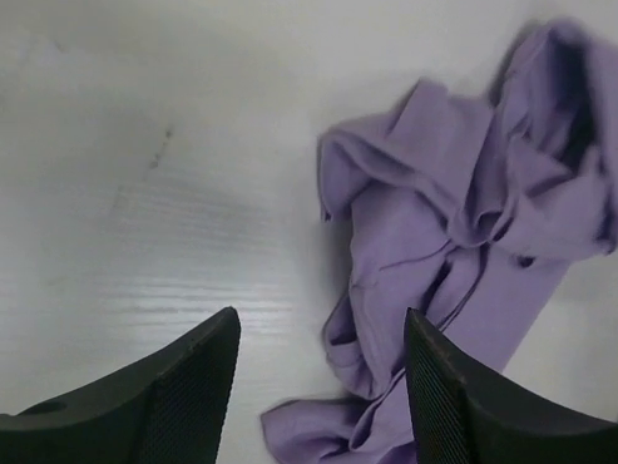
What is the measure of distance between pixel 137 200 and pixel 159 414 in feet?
0.438

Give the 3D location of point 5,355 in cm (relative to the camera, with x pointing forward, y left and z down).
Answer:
(19.5, 11.8, 4.8)

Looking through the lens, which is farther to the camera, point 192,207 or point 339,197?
point 339,197

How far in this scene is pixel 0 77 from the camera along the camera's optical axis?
16.7cm

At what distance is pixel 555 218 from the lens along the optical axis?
0.281m

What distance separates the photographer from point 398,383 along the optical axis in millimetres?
291

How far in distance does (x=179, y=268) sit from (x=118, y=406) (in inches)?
5.94

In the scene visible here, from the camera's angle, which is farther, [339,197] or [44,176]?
[339,197]

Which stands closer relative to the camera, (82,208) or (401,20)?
(82,208)

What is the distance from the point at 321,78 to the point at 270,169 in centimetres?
4.9

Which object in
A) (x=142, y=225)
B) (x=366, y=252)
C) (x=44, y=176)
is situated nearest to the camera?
(x=44, y=176)

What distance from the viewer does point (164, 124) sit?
20.1 centimetres

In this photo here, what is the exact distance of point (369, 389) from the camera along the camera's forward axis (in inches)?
11.54

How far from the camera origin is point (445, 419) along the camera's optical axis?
89 millimetres

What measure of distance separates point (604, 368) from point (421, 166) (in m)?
0.544

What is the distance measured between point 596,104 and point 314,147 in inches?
7.82

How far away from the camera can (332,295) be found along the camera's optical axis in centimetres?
28.4

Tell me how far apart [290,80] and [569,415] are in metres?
0.188

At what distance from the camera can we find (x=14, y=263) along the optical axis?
186 millimetres

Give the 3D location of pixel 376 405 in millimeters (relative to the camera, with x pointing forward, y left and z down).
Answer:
(293, -41, 106)

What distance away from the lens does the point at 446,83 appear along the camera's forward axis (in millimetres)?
281

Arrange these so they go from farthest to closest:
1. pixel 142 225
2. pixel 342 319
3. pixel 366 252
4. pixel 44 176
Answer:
pixel 342 319 → pixel 366 252 → pixel 142 225 → pixel 44 176

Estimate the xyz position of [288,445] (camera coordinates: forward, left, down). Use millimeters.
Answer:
(295, 12, 131)
